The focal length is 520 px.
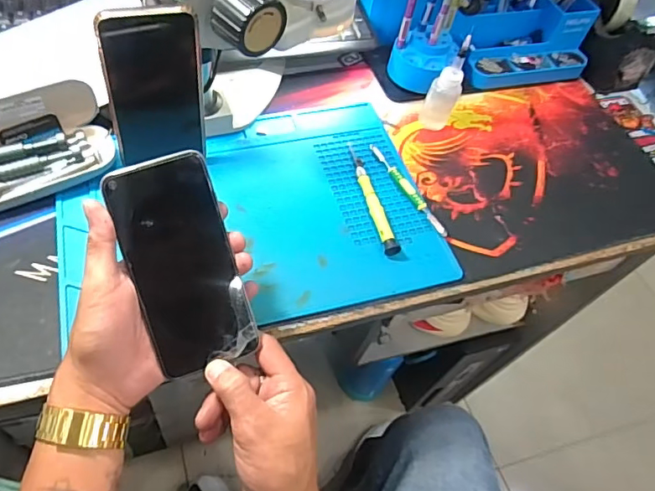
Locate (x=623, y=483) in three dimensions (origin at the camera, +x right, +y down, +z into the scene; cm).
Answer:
(57.7, 46.5, 113.3)

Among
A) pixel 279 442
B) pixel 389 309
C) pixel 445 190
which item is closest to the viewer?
pixel 279 442

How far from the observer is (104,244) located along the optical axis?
13.19 inches

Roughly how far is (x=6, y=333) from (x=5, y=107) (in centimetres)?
20.2

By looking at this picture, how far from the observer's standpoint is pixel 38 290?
40.2cm

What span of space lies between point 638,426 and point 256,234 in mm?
1047

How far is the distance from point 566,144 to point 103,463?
1.777 feet

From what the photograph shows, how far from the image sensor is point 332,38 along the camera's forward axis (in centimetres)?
56.6

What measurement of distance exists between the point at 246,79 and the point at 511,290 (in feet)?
1.26

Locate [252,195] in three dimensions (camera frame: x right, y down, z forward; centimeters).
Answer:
(-7.2, -4.8, 48.3)

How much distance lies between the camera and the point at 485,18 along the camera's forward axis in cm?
60.8

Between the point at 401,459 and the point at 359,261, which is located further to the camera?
the point at 401,459

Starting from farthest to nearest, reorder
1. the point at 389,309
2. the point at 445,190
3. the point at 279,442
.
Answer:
the point at 445,190, the point at 389,309, the point at 279,442

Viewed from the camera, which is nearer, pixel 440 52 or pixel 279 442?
pixel 279 442

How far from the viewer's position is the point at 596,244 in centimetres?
52.1

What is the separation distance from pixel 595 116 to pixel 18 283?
0.63 metres

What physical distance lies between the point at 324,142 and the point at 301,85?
0.09 m

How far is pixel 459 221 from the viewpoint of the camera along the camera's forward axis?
20.19 inches

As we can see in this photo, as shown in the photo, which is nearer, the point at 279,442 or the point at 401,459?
the point at 279,442

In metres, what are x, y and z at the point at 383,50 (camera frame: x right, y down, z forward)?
(0.067, -0.237, 0.621)

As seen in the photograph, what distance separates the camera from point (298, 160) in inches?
20.50

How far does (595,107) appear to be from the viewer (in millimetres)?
632

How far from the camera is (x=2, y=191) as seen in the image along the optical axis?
43.1cm
